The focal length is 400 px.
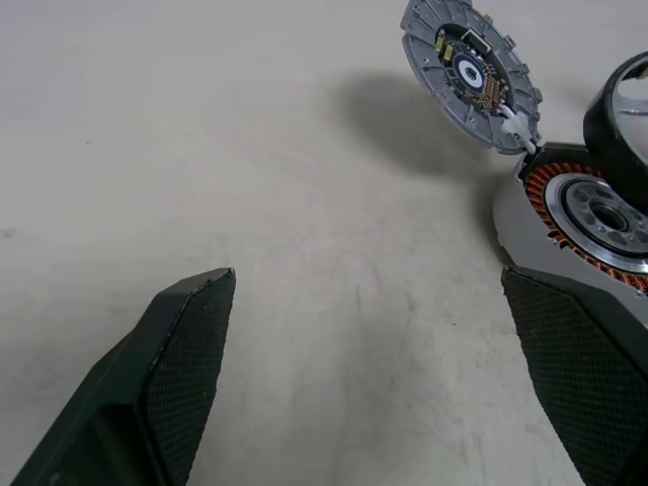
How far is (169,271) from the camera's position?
0.386ft

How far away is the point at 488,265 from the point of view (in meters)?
0.148

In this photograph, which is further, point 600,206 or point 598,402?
point 600,206

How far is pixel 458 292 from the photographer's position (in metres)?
0.138

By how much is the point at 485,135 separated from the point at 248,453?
0.122 meters

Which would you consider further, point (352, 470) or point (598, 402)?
point (352, 470)

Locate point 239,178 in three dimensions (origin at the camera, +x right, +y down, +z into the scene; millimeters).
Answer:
(-30, -24, 145)

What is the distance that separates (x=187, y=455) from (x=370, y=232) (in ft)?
0.310

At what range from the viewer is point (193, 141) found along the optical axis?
149mm

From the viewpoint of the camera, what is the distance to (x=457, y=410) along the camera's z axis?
0.113 metres

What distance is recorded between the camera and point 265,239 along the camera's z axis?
0.134 meters

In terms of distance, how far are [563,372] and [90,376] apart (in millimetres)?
82

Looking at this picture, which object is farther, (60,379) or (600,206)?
(600,206)

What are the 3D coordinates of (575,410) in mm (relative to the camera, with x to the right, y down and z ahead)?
(45, 30, 72)

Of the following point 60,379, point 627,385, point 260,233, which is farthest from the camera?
point 260,233

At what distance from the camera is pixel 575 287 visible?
7.7 centimetres

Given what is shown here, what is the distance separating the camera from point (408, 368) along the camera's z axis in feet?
0.389

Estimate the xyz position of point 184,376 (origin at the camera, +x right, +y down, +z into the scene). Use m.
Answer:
(-0.024, 0.022, 0.069)

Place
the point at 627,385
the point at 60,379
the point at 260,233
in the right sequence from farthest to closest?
the point at 260,233, the point at 60,379, the point at 627,385

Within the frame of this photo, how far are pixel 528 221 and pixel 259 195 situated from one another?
0.302ft

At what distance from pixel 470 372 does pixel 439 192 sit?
2.89 inches

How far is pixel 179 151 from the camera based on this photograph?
145mm

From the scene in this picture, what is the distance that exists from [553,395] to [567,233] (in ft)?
0.253
